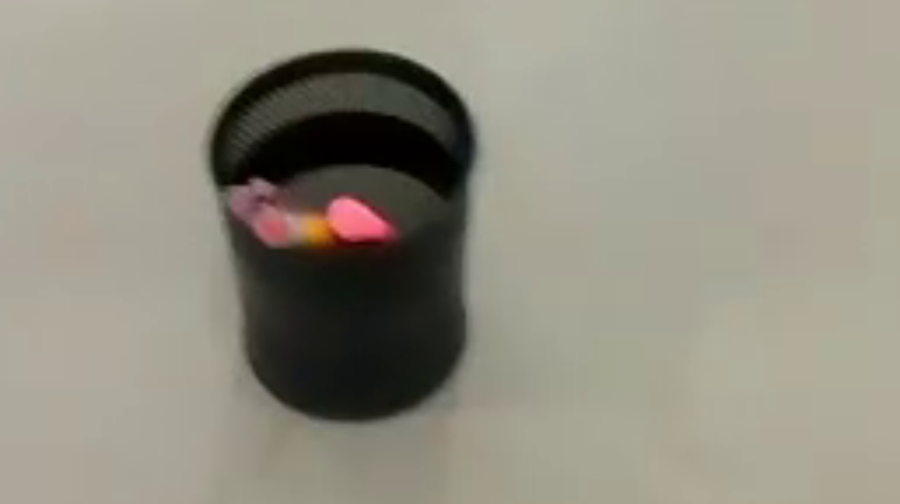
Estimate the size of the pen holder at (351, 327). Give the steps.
Physical size ≈ 12.2 cm
Edges: (343, 54), (343, 418)
Apparent size = 418 - 54 = 364 px
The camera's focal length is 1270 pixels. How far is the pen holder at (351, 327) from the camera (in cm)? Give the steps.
Depth = focal length * physical size / apparent size = 1270 * 12.2 / 364 = 42.6 cm
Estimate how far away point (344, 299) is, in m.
0.379
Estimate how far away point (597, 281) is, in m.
0.468
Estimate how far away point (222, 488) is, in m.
0.432
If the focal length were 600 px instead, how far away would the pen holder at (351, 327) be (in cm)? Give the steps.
Depth = focal length * physical size / apparent size = 600 * 12.2 / 364 = 20.1 cm
